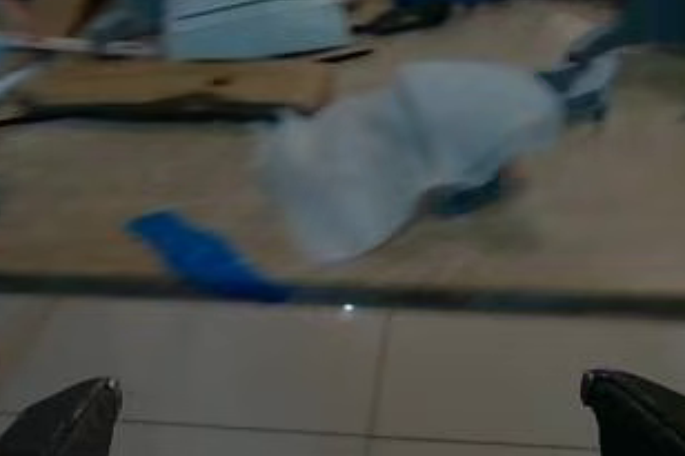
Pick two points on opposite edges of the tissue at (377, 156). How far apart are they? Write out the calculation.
Actual size ≈ 9.9 cm
Edges: (280, 211), (531, 71)
Size in pixels = √((531 − 280)² + (211 − 71)²) = 287 px
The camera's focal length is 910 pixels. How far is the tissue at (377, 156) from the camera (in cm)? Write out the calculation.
Depth = focal length × actual size ÷ size in pixels = 910 × 9.9 ÷ 287 = 31.4 cm
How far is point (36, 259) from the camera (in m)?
0.312
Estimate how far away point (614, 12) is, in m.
0.390
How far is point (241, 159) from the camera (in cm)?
33.8
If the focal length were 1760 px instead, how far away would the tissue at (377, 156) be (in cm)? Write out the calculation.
Depth = focal length × actual size ÷ size in pixels = 1760 × 9.9 ÷ 287 = 60.7 cm
